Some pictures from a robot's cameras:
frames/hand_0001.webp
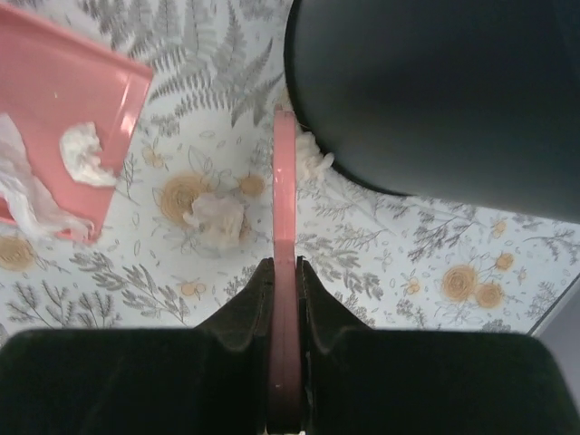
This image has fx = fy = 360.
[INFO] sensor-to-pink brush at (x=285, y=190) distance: 0.147 m
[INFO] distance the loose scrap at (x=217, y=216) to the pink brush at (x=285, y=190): 0.169 m
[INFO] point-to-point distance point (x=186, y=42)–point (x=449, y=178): 0.224 m
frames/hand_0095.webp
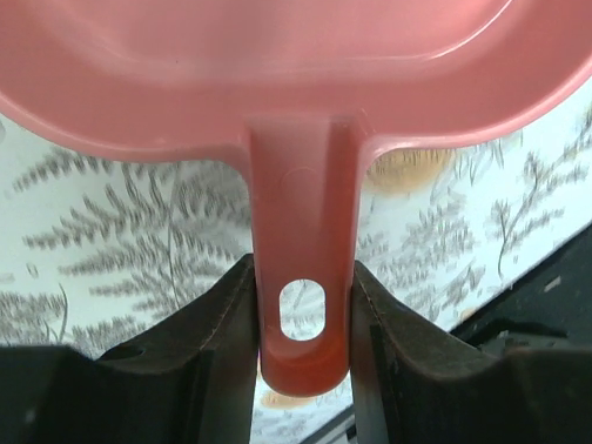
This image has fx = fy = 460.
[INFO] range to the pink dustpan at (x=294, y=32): 0.117 m
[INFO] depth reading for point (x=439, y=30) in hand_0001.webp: 0.115 m
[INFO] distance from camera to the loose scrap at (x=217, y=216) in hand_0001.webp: 0.305 m
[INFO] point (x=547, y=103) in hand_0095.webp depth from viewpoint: 0.100 m
